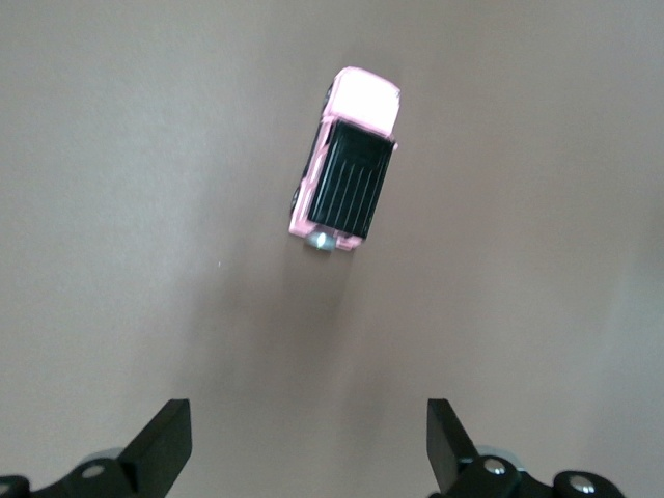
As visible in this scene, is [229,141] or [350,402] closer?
[229,141]

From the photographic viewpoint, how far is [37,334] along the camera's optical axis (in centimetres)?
26.2

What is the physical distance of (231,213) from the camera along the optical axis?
0.948 ft

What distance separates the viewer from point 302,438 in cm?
31.3

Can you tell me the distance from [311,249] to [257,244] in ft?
0.133

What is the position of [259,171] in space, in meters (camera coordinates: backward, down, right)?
(-0.292, -0.059, -0.055)

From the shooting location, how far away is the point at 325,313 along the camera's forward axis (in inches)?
12.27

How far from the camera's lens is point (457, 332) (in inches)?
13.51

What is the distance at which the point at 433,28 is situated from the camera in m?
0.320

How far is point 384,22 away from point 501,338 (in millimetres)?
281

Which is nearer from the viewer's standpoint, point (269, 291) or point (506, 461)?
point (506, 461)

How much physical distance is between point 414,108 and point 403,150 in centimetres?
3.5

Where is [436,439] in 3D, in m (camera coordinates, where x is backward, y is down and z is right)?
(-0.132, 0.062, 0.033)

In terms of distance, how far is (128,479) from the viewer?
0.106 metres

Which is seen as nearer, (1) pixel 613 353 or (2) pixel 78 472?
(2) pixel 78 472

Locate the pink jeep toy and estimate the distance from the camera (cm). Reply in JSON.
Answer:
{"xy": [348, 160], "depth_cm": 26.3}

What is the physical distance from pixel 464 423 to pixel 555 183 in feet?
0.753

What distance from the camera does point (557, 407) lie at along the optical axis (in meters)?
0.376
